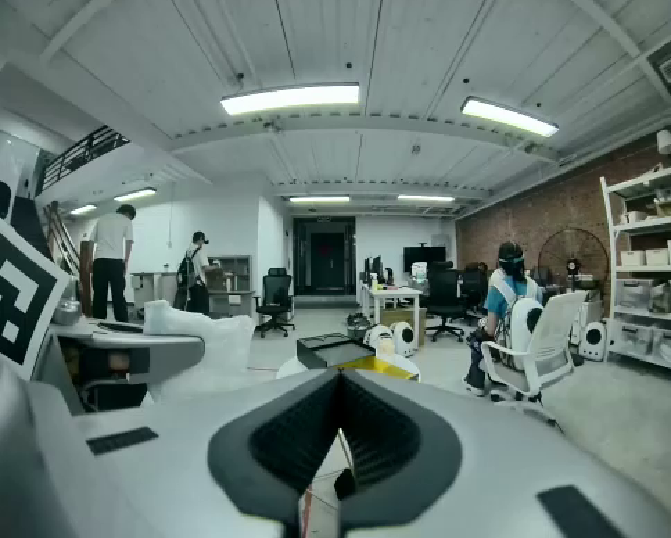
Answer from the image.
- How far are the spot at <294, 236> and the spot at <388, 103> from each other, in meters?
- About 3.635 m.
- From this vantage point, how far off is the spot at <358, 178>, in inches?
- Estimated at 152.0 in.
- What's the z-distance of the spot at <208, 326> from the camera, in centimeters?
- Looks like 18.1 cm.
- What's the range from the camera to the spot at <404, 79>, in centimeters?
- Roughly 152.7 cm from the viewpoint.
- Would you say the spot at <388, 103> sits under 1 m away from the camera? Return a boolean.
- False
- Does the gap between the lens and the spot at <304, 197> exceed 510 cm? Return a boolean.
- False
